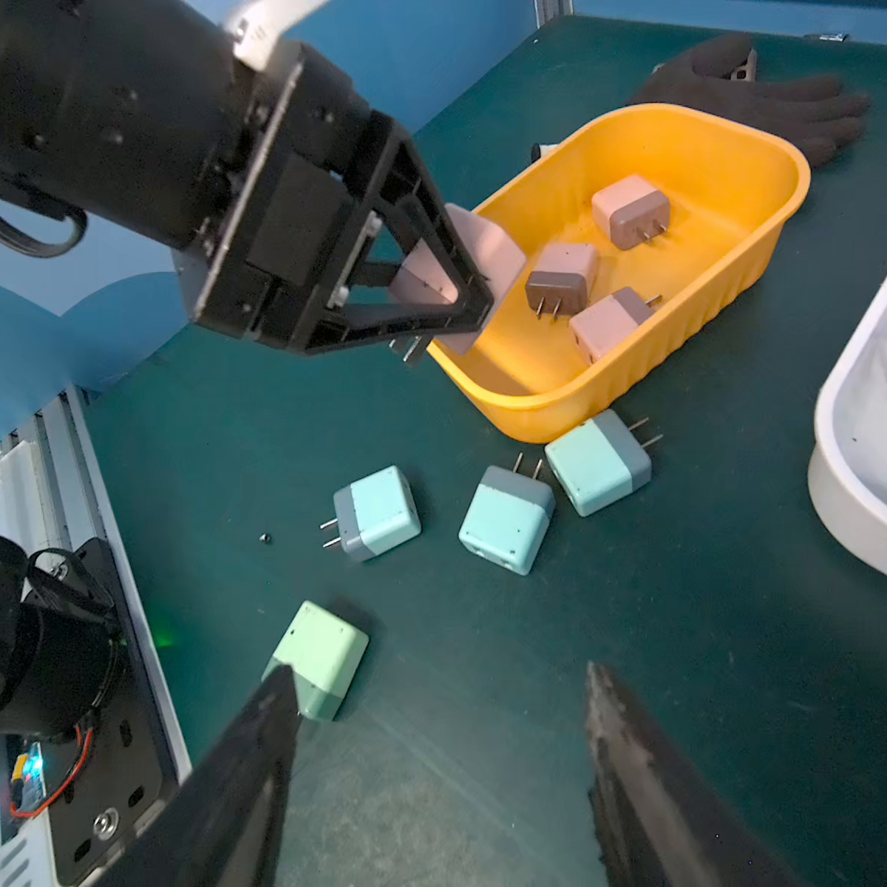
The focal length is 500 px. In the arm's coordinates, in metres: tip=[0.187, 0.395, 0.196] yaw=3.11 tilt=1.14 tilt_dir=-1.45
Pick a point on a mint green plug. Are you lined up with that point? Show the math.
Mint green plug: pixel (323, 644)
Going straight down, the gripper lands at: (557, 784)
Offset right in the picture ≈ -0.116 m
Offset up in the picture ≈ 0.059 m
Picture right, in the arm's axes = (cos(yaw), sin(yaw)) = (cos(3.11), sin(3.11)) = (-1.000, 0.032)
Picture up, in the arm's axes = (-sin(yaw), cos(yaw)) = (-0.032, -1.000)
Move = offset right · picture right + offset up · picture up = -0.116 · (-1.000, 0.032) + 0.059 · (-0.032, -1.000) = (0.114, -0.063) m
New position = tip + move = (0.187, 0.395) + (0.114, -0.063) = (0.301, 0.332) m
Length of the move = √(0.114² + (-0.063)²) = 0.130 m
Lined up (within 0.02 m)? 0.130 ≥ 0.02, so no
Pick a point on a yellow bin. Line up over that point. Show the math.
Yellow bin: pixel (732, 177)
Going straight down, the gripper lands at: (557, 784)
Offset right in the picture ≈ 0.174 m
Offset up in the picture ≈ 0.328 m
Picture right, in the arm's axes = (cos(yaw), sin(yaw)) = (cos(3.11), sin(3.11)) = (-1.000, 0.032)
Picture up, in the arm's axes = (-sin(yaw), cos(yaw)) = (-0.032, -1.000)
Move = offset right · picture right + offset up · picture up = 0.174 · (-1.000, 0.032) + 0.328 · (-0.032, -1.000) = (-0.184, -0.322) m
New position = tip + move = (0.187, 0.395) + (-0.184, -0.322) = (0.003, 0.073) m
Length of the move = √((-0.184)² + (-0.322)²) = 0.371 m
Lined up to begin with (within 0.02 m)? 0.371 ≥ 0.02, so no
